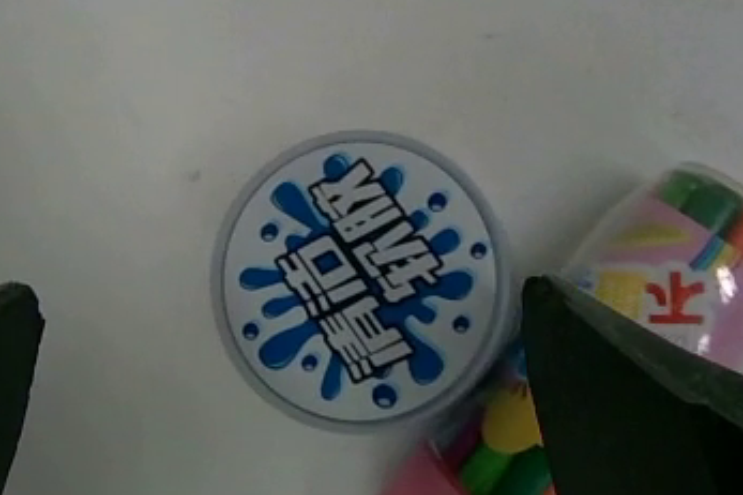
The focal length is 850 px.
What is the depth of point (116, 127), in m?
0.272
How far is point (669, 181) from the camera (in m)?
0.201
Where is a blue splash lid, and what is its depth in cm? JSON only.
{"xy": [362, 288], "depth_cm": 17.4}
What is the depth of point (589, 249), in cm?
20.2
